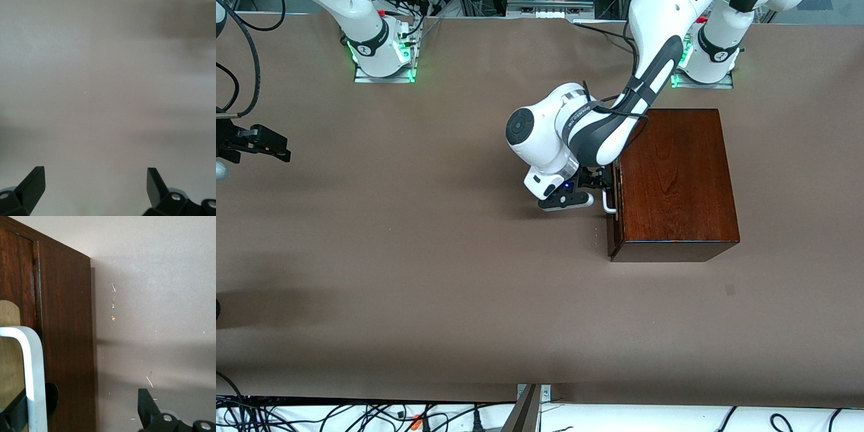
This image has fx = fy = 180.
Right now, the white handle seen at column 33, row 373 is 2.4 inches from the gripper tips.
